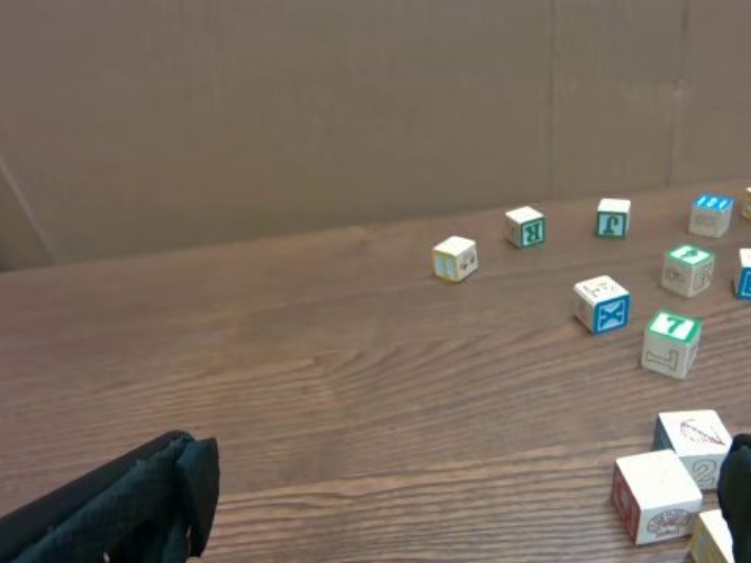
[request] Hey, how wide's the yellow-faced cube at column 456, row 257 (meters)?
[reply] about 0.039 m
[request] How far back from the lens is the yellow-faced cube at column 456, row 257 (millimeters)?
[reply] about 462 mm
